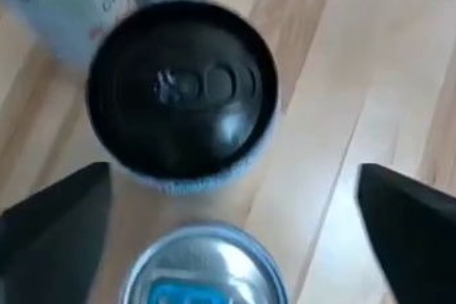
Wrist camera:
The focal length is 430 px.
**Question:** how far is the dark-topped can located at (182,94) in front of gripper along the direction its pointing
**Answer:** 16 mm

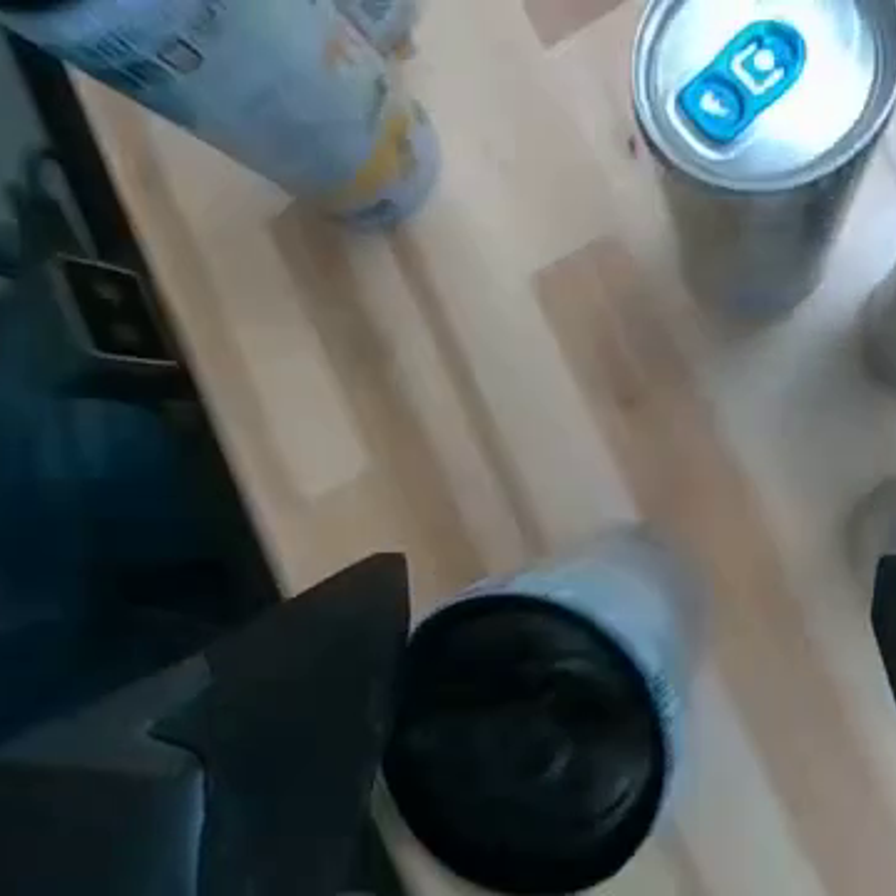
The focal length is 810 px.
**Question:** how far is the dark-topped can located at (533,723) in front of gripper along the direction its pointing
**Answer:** 15 mm

